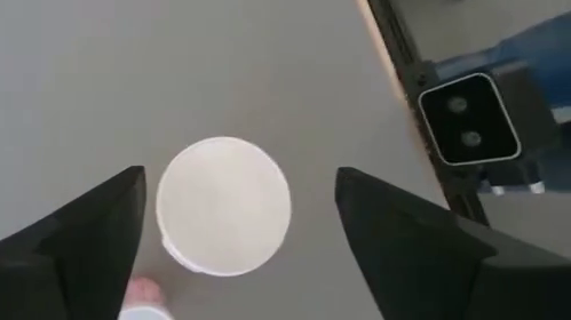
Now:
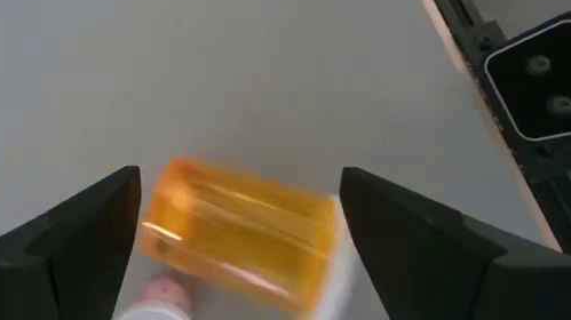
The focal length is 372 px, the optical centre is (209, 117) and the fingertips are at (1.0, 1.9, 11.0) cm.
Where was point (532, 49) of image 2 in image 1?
[455, 92]
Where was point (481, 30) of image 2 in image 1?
[419, 68]
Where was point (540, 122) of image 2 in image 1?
[457, 151]
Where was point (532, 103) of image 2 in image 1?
[452, 134]
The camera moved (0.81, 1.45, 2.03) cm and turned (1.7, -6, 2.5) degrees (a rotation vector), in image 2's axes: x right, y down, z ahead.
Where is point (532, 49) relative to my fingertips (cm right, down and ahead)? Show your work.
Same point in image 1: (455, 92)
Lens distortion: small
Corrected for the turn = (455, 92) rotated by (-1.7, 6, -2.5) degrees = (514, 89)
Shift in y = 89 - 49 = 40 px
Pixels from centre = 89 - 117 = -28 px
Depth = (focal length * move down - pixels from centre * move ahead) / shift = (372 * 1.45 - (-28) * 2.03) / 40 = (539.4 - (-56.84)) / 40 = 596.24 / 40 = 14.9 cm
Right of the camera ~ 13.1 cm
Down from the camera ~ -2.8 cm
From the fingertips = (right, down, depth) - fingertips = (13.1, -2.8, 14.9) - (1.0, 1.9, 11.0) = (12.1, -4.7, 3.9) cm
Would the fingertips close on that exact spot? no
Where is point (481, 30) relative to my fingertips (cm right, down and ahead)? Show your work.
Same point in image 1: (419, 68)
Lens distortion: small
Corrected for the turn = (419, 68) rotated by (-1.7, 6, -2.5) degrees = (470, 66)
Shift in y = 66 - 30 = 36 px
Pixels from centre = 66 - 117 = -51 px
Depth = (focal length * move down - pixels from centre * move ahead) / shift = (372 * 1.45 - (-51) * 2.03) / 36 = (539.4 - (-103.53)) / 36 = 642.93 / 36 = 17.9 cm
Right of the camera ~ 13.3 cm
Down from the camera ~ -4.3 cm
From the fingertips = (right, down, depth) - fingertips = (13.3, -4.3, 17.9) - (1.0, 1.9, 11.0) = (12.3, -6.2, 6.9) cm
Would the fingertips close on that exact spot? no
